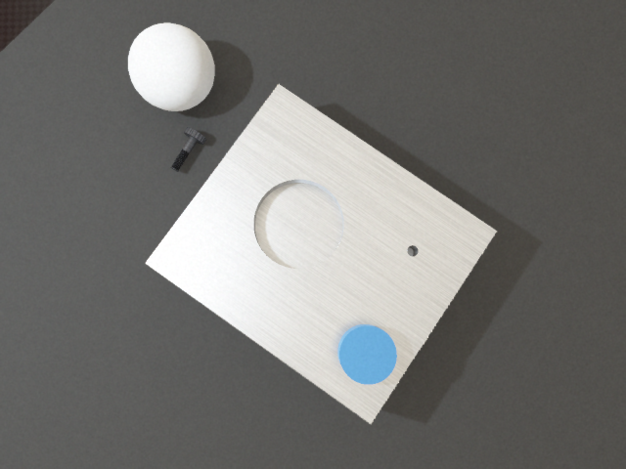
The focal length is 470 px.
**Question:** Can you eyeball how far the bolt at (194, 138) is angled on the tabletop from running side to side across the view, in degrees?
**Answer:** 61

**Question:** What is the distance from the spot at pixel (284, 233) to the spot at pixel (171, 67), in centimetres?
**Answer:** 11.5

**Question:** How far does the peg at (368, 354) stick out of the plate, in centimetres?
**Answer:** 1.2

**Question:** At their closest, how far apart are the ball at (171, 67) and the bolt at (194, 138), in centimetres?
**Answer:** 1.0

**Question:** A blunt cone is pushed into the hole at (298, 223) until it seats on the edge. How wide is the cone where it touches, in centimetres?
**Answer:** 5.0

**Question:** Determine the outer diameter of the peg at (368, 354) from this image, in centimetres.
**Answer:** 3.0

